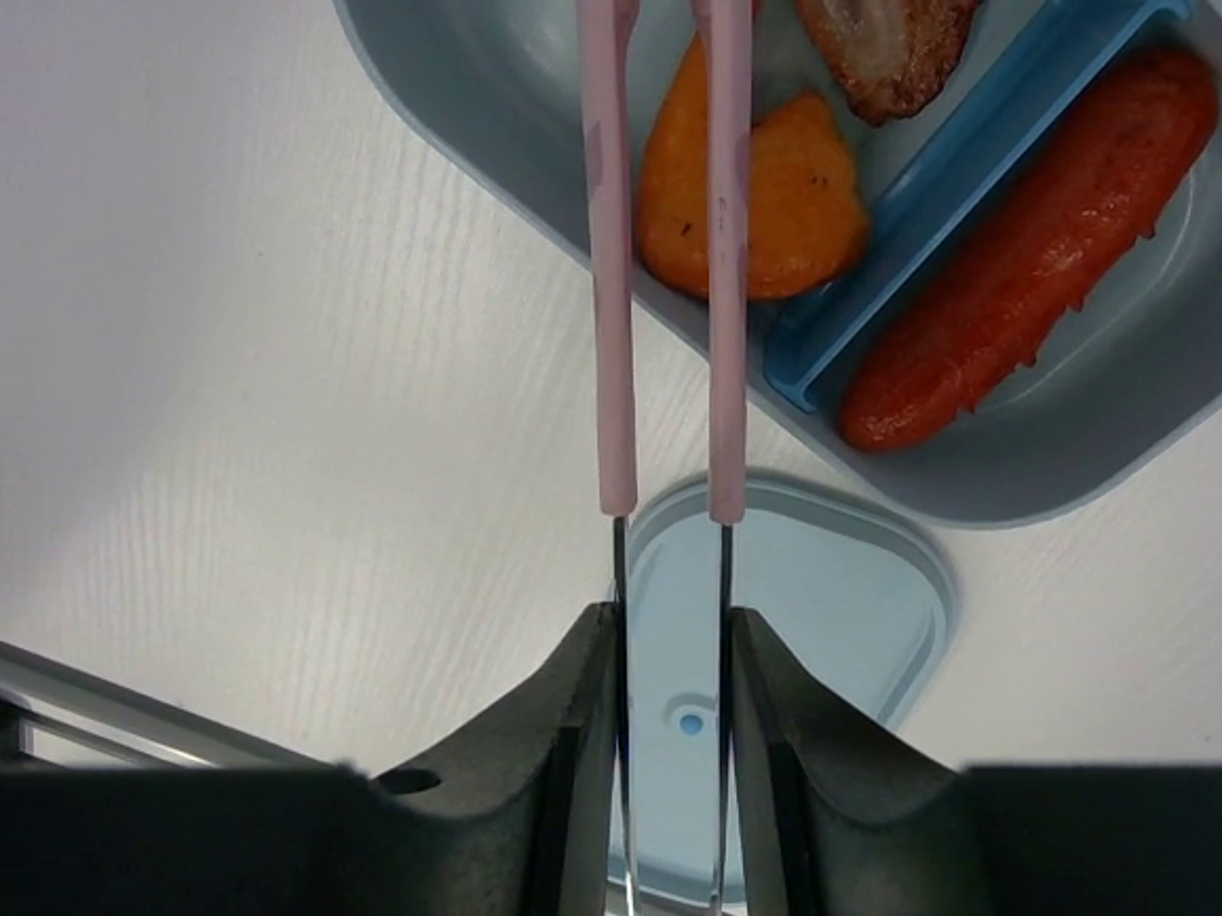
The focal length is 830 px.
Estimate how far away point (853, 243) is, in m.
0.17
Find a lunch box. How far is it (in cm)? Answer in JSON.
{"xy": [1208, 300], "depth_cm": 17.4}
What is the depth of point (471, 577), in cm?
26.2
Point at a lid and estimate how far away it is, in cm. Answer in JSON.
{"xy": [847, 581], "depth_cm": 23.9}
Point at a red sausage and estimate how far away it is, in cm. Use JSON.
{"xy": [1128, 142], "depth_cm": 15.1}
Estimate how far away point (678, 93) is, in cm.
16.5
